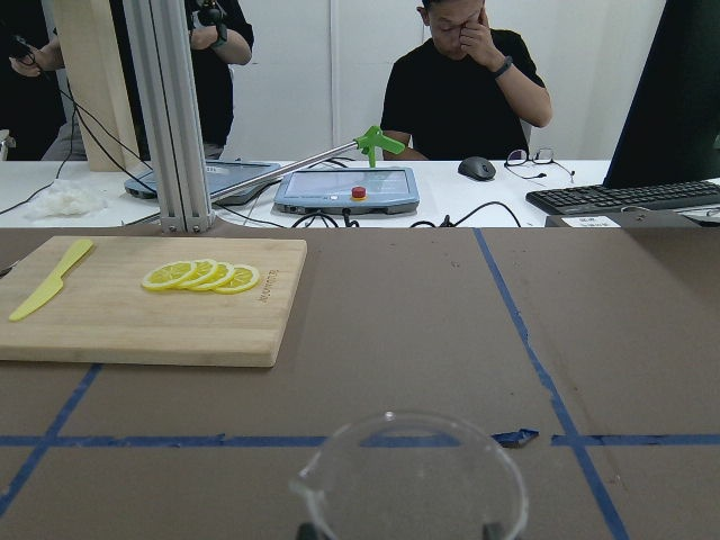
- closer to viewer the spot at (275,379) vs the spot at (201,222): The spot at (275,379)
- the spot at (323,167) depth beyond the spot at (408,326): 0.72 m
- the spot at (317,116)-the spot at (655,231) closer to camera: The spot at (655,231)
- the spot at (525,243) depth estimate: 0.69 m
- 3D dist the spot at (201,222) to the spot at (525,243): 0.43 m
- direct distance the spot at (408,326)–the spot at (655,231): 0.43 m
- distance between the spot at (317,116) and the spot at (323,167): 1.37 m
